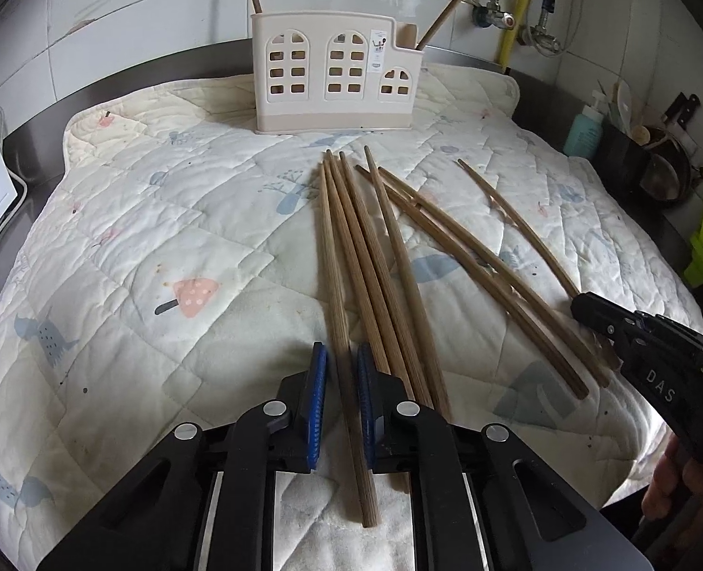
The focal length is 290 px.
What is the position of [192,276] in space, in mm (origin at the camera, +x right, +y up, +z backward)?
(-90, 5, -148)

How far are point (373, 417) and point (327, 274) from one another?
9.3 centimetres

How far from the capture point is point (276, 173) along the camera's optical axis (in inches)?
8.82

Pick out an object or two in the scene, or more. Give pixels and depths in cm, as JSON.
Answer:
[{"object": "cream utensil holder", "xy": [336, 74], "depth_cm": 24.8}, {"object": "quilted mat", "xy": [152, 237], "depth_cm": 16.5}]

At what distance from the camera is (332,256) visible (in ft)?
0.533

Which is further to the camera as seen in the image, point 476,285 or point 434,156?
point 434,156

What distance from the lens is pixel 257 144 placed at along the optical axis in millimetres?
265

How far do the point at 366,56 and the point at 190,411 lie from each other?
33.5cm

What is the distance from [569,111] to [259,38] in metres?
0.637

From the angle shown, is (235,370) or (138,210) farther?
(138,210)

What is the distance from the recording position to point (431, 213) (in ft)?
0.660

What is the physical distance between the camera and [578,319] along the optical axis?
0.148 meters

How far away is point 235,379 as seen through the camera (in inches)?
4.54

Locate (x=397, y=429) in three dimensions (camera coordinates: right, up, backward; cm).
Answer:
(1.3, -4.0, -7.4)

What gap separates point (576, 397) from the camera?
11.4 centimetres

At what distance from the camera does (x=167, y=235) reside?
0.168 m

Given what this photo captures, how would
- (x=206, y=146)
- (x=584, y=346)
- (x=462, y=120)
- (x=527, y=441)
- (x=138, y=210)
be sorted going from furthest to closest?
(x=462, y=120)
(x=206, y=146)
(x=138, y=210)
(x=584, y=346)
(x=527, y=441)

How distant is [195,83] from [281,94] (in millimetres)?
144
